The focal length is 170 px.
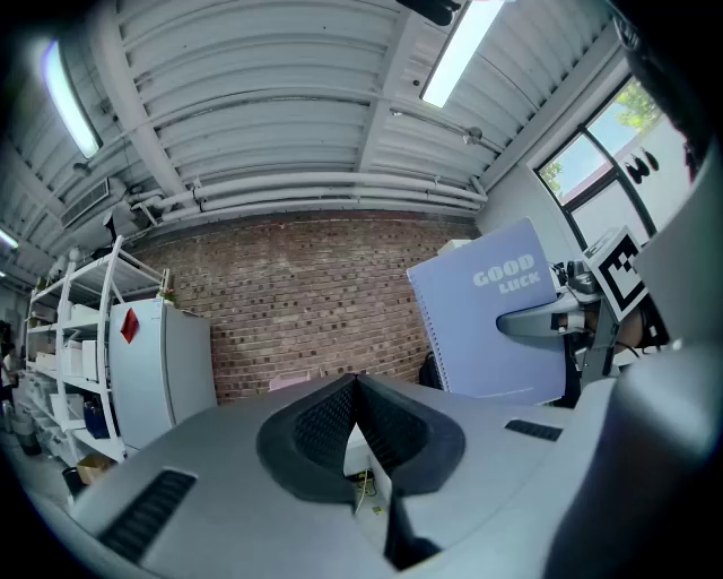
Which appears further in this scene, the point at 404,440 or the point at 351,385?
the point at 351,385

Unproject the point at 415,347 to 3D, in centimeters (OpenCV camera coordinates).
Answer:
(50.9, 52.6, 146.8)

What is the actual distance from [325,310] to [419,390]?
53.74 inches

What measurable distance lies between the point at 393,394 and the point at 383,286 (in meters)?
1.526

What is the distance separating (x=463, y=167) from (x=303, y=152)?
2020 mm

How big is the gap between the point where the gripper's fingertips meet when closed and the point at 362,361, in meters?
1.338

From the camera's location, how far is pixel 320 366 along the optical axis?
1.254m

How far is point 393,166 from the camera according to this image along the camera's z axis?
1709 millimetres

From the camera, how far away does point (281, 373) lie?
117.4 cm

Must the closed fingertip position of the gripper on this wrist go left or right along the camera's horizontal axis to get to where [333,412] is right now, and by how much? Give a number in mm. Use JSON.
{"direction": "left", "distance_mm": 22}

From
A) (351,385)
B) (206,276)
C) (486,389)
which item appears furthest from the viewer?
(206,276)

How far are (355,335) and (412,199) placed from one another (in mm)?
1664

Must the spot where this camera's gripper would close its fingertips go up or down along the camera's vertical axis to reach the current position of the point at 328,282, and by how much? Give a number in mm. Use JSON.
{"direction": "up", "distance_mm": 122}

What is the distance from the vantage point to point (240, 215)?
149.0cm

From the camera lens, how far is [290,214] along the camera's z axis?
1631 millimetres

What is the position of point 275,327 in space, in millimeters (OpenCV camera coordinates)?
(-673, 300, 1272)

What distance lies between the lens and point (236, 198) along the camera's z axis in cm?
123.6

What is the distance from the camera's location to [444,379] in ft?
0.719

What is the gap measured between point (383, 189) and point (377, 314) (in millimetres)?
1267

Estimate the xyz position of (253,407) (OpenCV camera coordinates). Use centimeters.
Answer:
(-4.8, 5.3, 6.1)

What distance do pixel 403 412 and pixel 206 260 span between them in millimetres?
1936

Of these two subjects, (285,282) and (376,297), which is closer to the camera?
(285,282)

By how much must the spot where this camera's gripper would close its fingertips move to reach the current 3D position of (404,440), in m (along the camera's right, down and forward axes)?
(0.013, 0.016, -0.048)

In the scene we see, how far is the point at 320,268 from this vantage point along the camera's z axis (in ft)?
4.956

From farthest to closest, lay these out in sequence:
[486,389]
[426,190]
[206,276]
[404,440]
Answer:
[426,190]
[206,276]
[486,389]
[404,440]

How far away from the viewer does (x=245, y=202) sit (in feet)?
4.280

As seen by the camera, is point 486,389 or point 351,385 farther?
point 486,389
